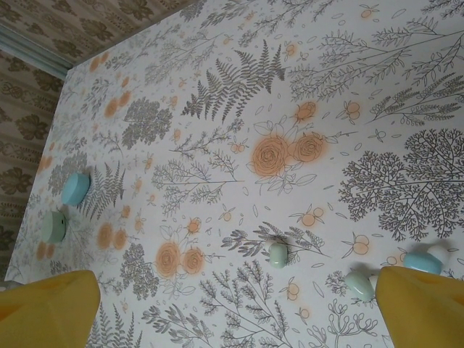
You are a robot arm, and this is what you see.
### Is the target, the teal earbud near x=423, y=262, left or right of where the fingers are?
To grasp the teal earbud near x=423, y=262, the jaws have to slide right.

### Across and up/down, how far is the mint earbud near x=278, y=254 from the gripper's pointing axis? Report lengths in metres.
The alignment correction needed for the mint earbud near x=278, y=254 in gripper coordinates is 0.038 metres right and 0.096 metres down.

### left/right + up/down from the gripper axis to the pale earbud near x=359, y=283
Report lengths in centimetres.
In gripper coordinates, pointing the fingers straight at the pale earbud near x=359, y=283 calls for a shift of 9.1 centimetres right and 8.8 centimetres down.

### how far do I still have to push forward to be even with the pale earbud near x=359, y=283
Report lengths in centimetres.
For the fingertips to be even with the pale earbud near x=359, y=283, the arm must advance 8.3 centimetres.

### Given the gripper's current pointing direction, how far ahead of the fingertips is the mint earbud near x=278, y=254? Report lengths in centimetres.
Projected onto the approach axis, the distance from the fingertips to the mint earbud near x=278, y=254 comes to 12.4 centimetres.

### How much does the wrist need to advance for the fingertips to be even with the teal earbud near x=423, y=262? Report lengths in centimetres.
In the pointing direction, the distance still to close between the jaws and the teal earbud near x=423, y=262 is 7.3 centimetres.

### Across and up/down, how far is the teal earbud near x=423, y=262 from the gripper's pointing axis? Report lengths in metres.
Aligning the claw with the teal earbud near x=423, y=262 in the tool frame takes 0.124 metres right and 0.060 metres down.

